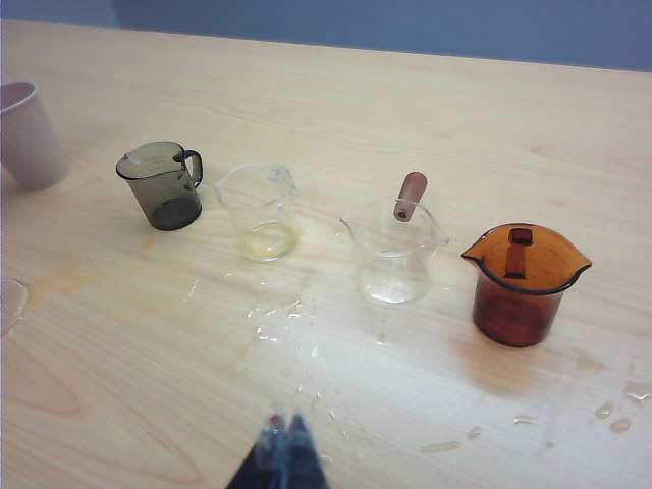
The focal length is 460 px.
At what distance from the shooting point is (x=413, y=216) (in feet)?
1.157

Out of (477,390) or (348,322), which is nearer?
(477,390)

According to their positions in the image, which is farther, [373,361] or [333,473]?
[373,361]

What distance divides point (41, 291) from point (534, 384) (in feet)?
1.258

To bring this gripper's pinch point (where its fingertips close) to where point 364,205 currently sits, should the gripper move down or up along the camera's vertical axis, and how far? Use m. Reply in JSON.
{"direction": "up", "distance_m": 0.072}

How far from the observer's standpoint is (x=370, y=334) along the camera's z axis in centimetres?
32.3

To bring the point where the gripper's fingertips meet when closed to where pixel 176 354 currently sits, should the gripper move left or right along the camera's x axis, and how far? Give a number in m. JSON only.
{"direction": "left", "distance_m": 0.101}

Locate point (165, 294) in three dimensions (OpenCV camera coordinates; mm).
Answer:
(-133, 41, 371)

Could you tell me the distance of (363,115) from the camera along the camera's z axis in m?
0.542

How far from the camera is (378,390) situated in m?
0.293

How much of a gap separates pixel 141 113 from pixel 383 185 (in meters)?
0.360

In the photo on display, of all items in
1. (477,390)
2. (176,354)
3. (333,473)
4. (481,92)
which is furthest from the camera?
(481,92)

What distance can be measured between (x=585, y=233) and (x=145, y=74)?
2.067 feet

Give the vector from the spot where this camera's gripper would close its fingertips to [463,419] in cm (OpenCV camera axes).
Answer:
(8.6, 6.7, 17.8)

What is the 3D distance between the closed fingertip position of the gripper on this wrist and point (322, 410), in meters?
0.202

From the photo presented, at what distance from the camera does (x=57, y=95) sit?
26.68 inches

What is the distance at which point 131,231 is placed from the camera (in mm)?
433

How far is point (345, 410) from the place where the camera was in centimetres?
28.5

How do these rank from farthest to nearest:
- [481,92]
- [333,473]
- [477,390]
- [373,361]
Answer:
[481,92] > [373,361] > [477,390] > [333,473]

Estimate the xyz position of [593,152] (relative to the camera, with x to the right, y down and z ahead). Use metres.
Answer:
(0.250, -0.087, 0.445)

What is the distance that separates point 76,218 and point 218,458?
0.989 feet

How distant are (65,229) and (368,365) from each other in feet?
1.072

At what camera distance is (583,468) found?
9.75 inches

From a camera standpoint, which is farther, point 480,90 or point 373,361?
point 480,90

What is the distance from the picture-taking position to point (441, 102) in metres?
0.544

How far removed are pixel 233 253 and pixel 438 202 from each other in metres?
0.187

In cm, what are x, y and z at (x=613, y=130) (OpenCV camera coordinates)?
(28.2, -11.2, 46.6)
